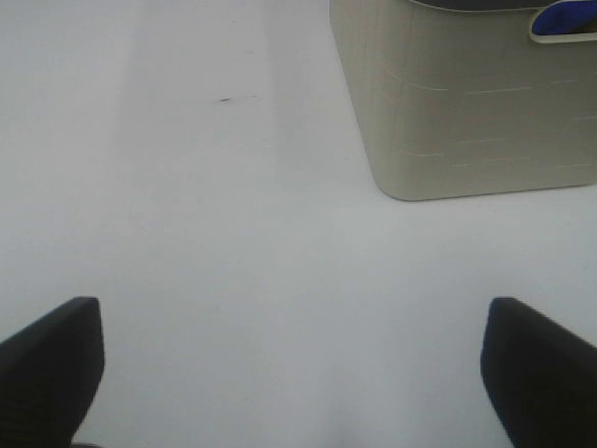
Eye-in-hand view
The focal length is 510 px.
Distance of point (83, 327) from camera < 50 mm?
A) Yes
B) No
B) No
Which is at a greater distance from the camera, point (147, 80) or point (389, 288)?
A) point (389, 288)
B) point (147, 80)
B) point (147, 80)
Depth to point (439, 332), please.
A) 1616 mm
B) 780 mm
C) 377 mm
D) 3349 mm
C) 377 mm
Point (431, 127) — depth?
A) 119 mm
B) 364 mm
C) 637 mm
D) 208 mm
B) 364 mm
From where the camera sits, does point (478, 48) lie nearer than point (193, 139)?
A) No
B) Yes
B) Yes
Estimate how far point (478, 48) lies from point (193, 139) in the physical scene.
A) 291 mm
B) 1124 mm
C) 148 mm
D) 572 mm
A) 291 mm
